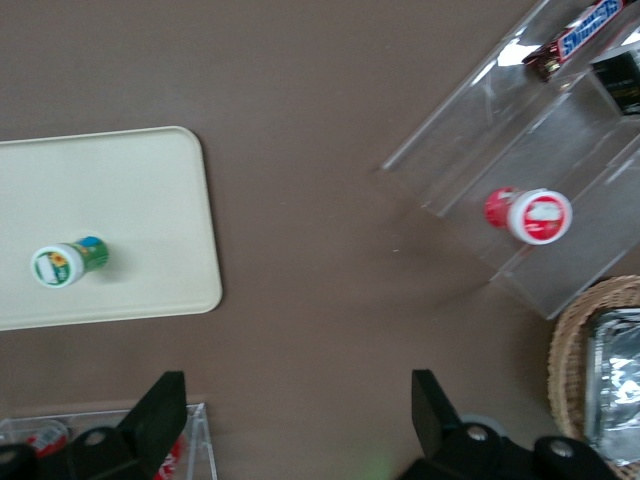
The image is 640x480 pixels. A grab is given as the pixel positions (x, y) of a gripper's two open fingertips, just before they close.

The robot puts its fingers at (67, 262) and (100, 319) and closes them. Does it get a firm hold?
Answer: No

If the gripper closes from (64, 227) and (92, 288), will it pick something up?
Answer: Yes

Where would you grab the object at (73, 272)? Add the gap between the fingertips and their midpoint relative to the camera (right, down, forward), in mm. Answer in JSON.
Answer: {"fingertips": [[55, 235], [83, 286]], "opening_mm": 75, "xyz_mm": [-336, 27, 503]}

